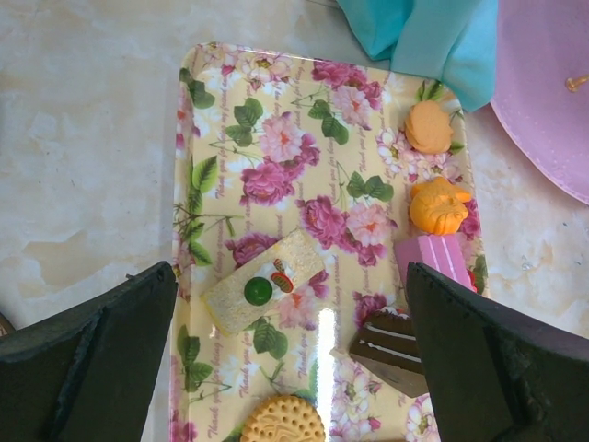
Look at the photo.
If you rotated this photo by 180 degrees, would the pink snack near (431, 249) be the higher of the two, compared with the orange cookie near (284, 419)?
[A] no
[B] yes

A

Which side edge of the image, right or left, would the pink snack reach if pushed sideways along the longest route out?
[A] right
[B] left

B

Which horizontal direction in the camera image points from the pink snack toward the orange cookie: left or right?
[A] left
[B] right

A

